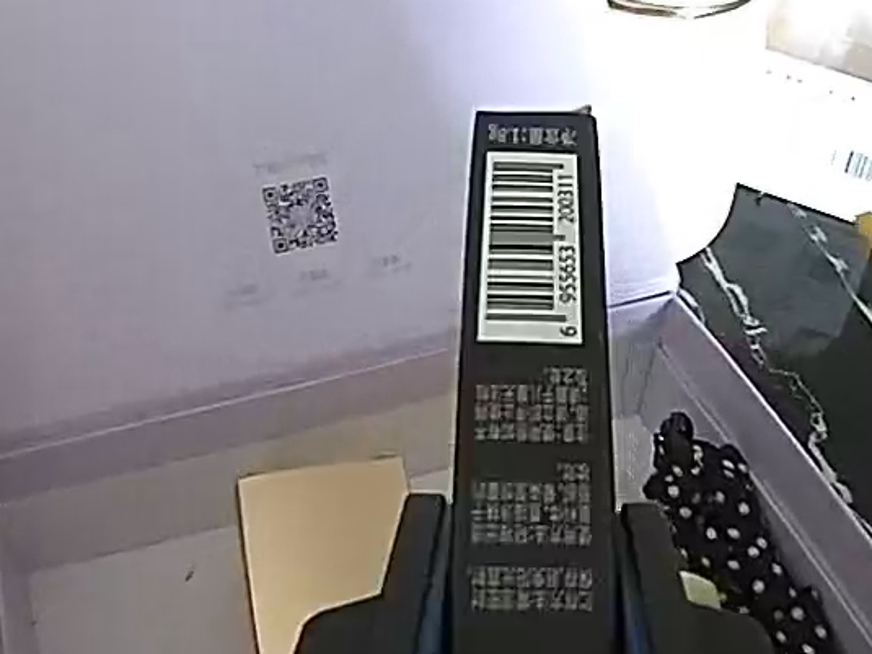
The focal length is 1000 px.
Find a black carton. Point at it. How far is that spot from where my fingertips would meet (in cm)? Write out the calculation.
Where the fingertips would meet: at (520, 528), depth ≈ 13.1 cm
Black carton: at (530, 470), depth ≈ 11.0 cm
Ahead = object depth - fingertip depth = 11.0 - 13.1 = -2.1 cm
Right of the fingertips ≈ 0.1 cm
Down from the fingertips ≈ -1.2 cm
Distance = sqrt(ahead^2 + right^2 + down^2) = sqrt((-2.1)^2 + 0.1^2 + (-1.2)^2) = 2.4 cm
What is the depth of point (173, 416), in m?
0.258
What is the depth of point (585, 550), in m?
0.104
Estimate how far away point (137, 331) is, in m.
0.256
